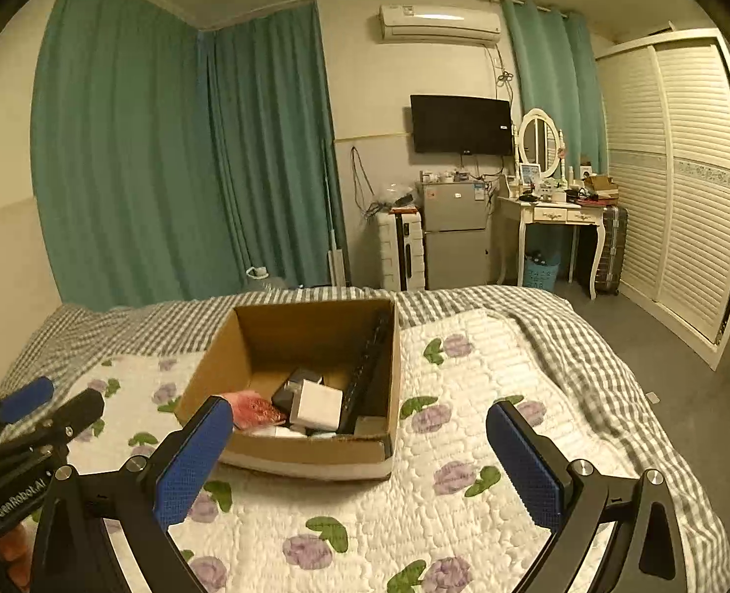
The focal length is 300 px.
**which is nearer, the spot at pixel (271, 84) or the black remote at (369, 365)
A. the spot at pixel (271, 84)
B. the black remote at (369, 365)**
B

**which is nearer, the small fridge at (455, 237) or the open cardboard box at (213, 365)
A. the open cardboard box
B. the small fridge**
A

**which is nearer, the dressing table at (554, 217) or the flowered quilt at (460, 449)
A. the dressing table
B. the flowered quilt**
B

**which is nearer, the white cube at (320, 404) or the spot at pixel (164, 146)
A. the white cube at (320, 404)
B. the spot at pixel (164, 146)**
A

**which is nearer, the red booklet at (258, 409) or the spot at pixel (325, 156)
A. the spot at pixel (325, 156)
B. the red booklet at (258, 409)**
B

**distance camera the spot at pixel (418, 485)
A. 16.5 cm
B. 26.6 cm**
B

